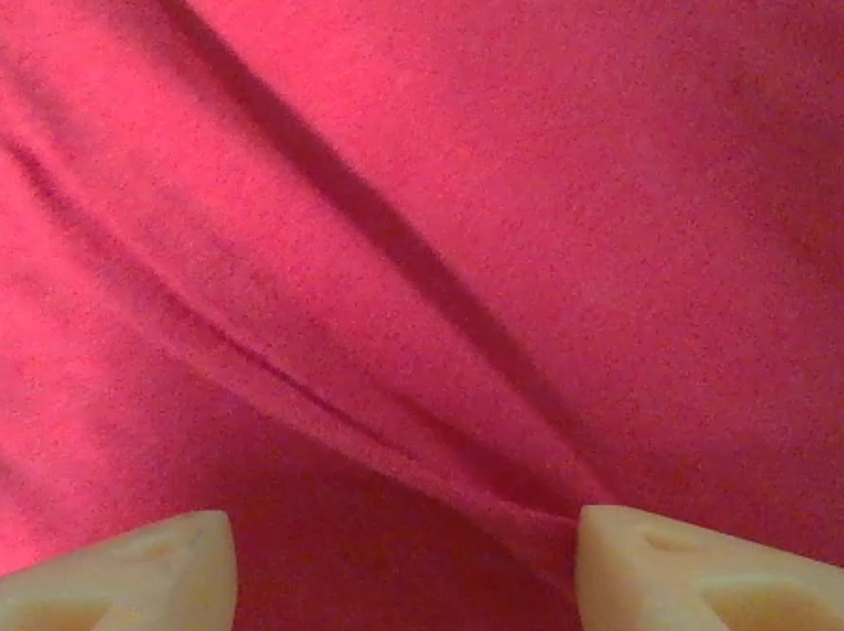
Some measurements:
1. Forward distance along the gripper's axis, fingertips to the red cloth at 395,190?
~33 millimetres
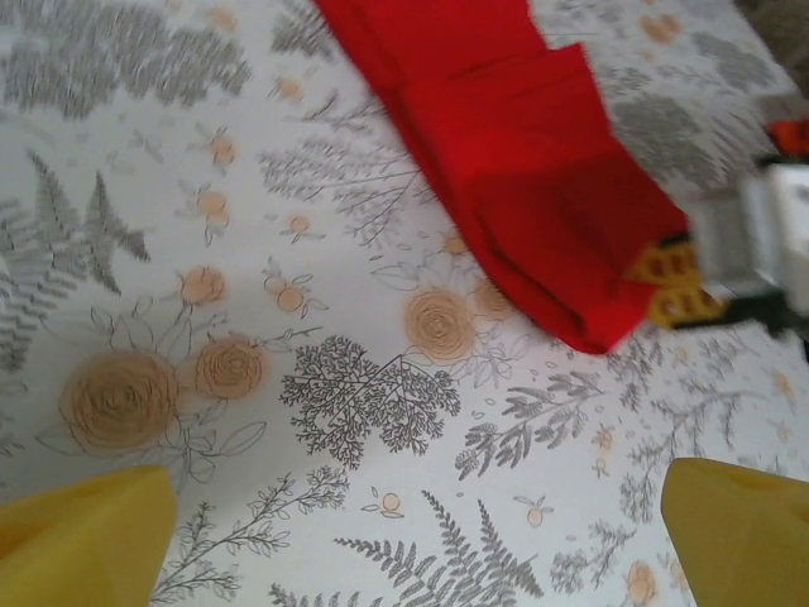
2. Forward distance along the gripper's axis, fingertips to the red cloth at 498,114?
~264 millimetres
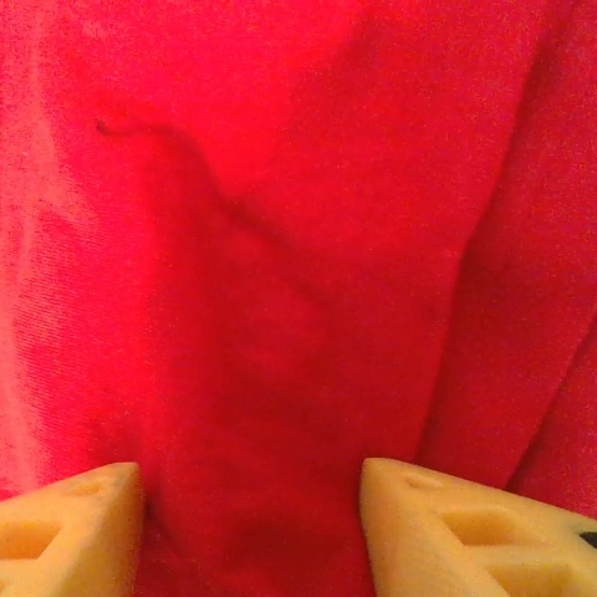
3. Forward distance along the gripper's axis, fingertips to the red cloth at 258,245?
~35 millimetres
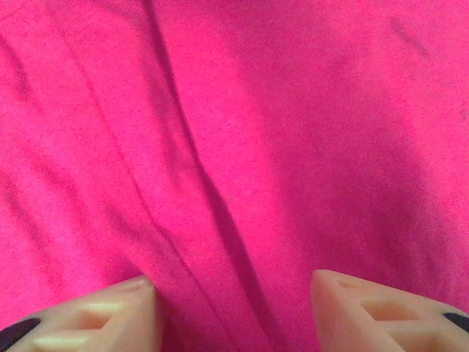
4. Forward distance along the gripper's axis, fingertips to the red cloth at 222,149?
~45 millimetres
